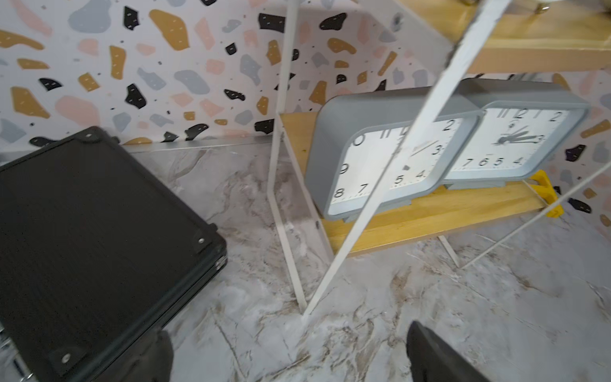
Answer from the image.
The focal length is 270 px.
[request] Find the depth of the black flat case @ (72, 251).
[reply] ~11.1 inches
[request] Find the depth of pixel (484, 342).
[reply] ~15.3 inches
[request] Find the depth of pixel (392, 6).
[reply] ~5.3 inches
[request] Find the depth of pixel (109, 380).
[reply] ~2.6 inches
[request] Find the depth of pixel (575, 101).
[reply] ~11.0 inches
